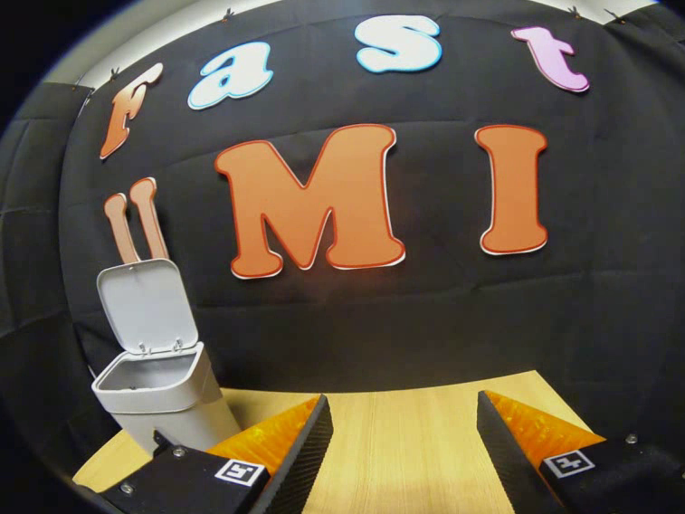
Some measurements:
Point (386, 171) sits 49.1 cm from the camera.
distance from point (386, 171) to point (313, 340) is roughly 42.3 cm
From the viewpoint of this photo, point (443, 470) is 35.2 cm away.
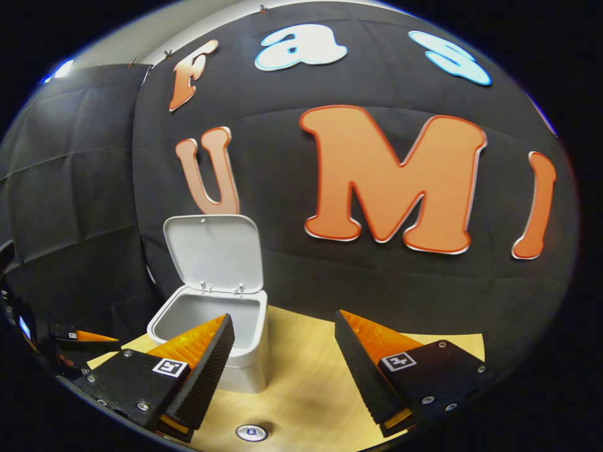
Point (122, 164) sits 55.5 cm from the camera.
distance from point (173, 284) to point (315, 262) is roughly 69.4 cm
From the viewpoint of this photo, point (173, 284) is 74.6 cm away.
